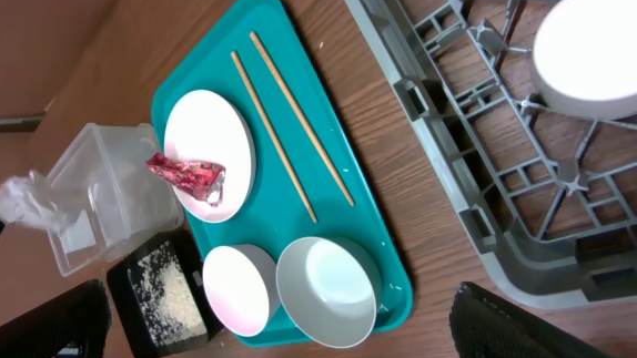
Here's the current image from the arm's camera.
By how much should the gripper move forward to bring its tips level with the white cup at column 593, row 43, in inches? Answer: ~4.2in
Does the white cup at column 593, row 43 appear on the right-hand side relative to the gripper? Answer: yes
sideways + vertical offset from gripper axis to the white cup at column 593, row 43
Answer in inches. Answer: 5.8in right and 2.2in up
